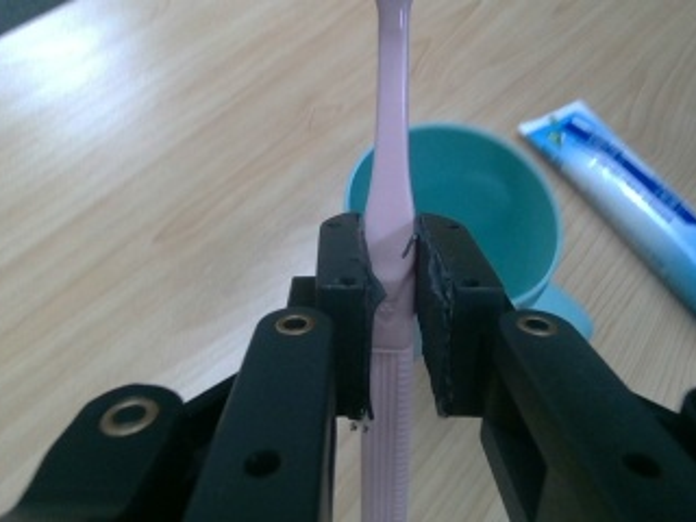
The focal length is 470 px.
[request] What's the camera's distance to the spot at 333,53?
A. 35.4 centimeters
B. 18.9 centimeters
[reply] A
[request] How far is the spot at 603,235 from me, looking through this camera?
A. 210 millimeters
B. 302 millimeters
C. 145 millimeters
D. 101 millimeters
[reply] B
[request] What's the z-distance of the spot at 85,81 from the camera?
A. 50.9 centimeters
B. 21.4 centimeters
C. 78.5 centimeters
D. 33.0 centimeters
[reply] D
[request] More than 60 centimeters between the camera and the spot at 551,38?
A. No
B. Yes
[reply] A
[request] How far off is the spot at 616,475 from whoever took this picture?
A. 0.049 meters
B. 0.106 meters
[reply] A
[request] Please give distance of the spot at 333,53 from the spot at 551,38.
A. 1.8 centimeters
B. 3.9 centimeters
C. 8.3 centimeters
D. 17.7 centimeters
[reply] D
